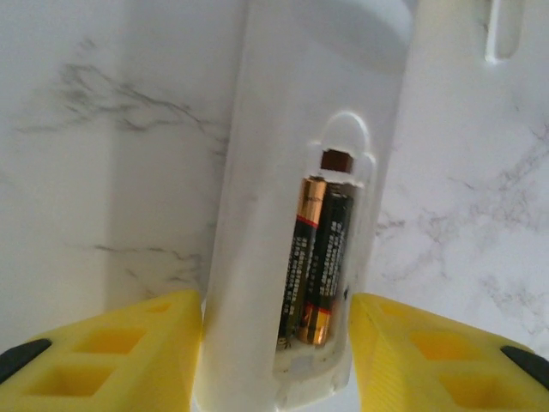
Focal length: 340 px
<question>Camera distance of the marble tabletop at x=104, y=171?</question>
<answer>7.6 cm</answer>
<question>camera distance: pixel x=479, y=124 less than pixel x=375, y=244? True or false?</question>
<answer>False</answer>
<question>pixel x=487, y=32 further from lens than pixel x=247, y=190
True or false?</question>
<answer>True</answer>
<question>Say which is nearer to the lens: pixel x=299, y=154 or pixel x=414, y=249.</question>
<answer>Pixel x=299, y=154</answer>
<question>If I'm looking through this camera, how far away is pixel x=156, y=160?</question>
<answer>8.1 cm</answer>
